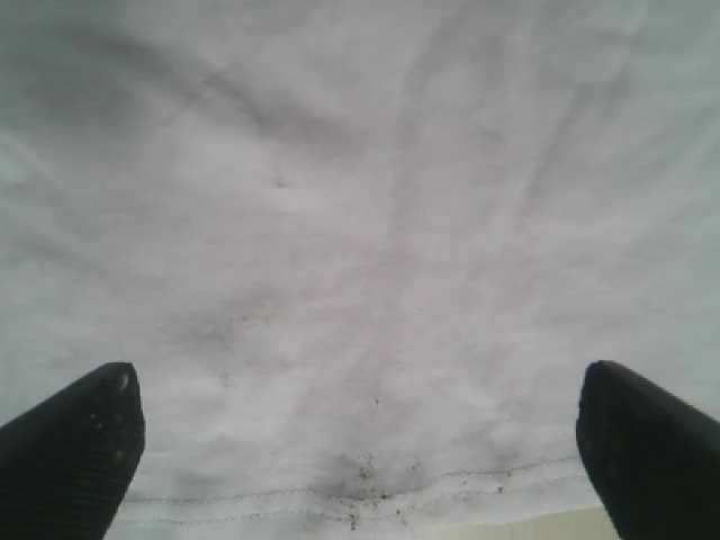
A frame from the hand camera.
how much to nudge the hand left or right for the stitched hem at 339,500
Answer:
Maybe 0.3 inches to the left.
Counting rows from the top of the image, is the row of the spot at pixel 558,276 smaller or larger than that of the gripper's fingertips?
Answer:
The row number is smaller for the spot at pixel 558,276.
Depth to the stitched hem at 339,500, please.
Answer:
Looks like 7.1 inches.
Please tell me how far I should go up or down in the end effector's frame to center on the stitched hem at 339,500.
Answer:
Around 2.5 inches down, I think.
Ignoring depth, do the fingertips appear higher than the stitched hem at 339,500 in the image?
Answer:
Yes.
